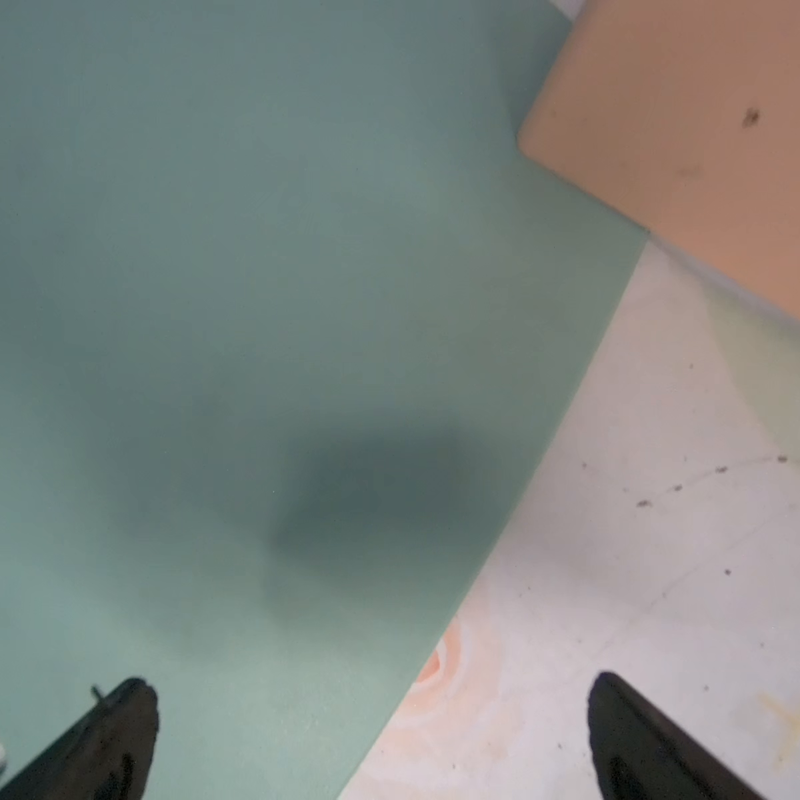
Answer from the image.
TCP correction for the green board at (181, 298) = left 6 cm; up 5 cm
range to the green board = 15 cm
